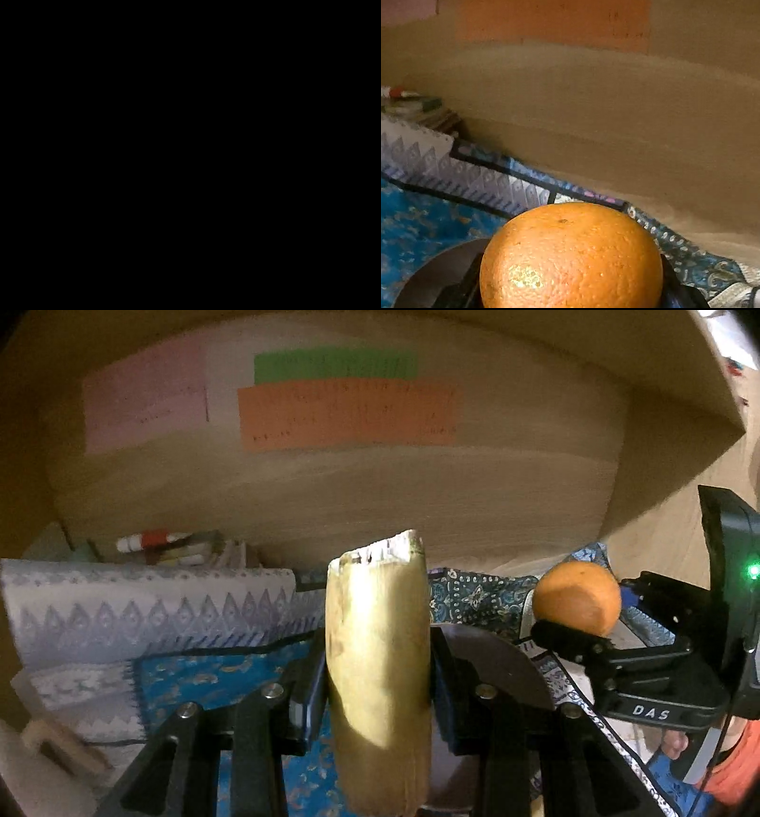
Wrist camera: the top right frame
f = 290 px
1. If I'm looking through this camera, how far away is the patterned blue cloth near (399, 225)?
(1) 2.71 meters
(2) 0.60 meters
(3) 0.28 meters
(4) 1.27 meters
(3) 0.28 meters
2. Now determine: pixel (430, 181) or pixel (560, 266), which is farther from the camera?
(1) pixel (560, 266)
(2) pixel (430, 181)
(2) pixel (430, 181)
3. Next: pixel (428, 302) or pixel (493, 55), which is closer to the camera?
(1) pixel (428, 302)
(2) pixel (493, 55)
(1) pixel (428, 302)
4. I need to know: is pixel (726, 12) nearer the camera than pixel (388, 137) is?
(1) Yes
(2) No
(1) Yes
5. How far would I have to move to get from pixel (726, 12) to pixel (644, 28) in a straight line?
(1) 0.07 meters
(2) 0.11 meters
(1) 0.07 meters
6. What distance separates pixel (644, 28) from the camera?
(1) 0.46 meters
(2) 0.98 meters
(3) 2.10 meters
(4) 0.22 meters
(4) 0.22 meters
